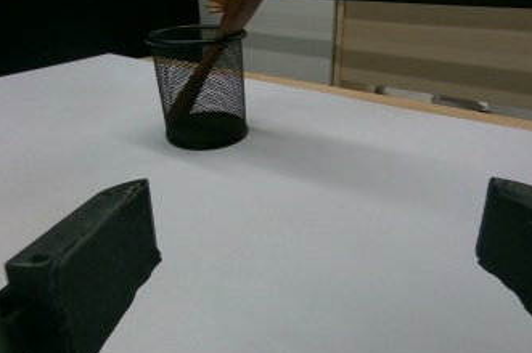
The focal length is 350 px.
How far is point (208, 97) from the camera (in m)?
0.31
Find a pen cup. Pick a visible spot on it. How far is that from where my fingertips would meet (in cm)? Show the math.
Where the fingertips would meet: pixel (312, 196), depth: about 11.2 cm
Pen cup: pixel (206, 125), depth: about 32.0 cm
Forward = object depth - fingertip depth = 32.0 - 11.2 = 20.8 cm
Right of the fingertips: about -8.0 cm
Down from the fingertips: about -4.9 cm
Straight-line distance = sqrt(forward^2 + right^2 + down^2) = sqrt(20.8^2 + (-8.0)^2 + (-4.9)^2) = 22.8 cm
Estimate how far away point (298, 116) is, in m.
0.40
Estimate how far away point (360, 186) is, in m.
0.27
